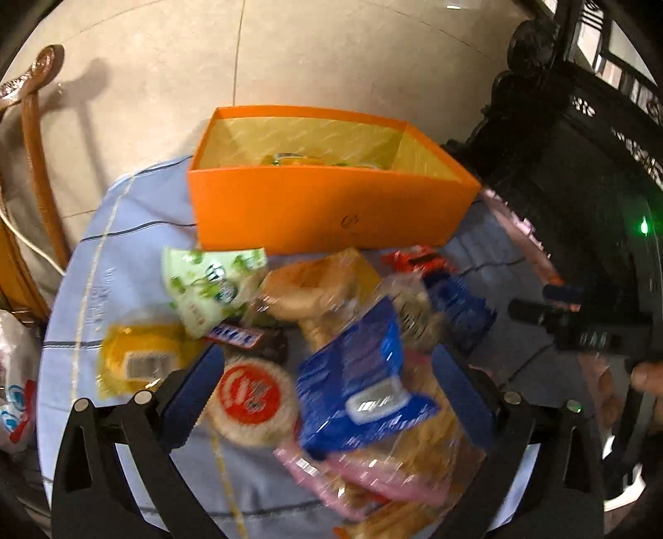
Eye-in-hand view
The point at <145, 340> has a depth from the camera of 157 mm.
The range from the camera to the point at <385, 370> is 126 mm.
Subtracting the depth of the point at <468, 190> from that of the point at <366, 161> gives 168 mm.
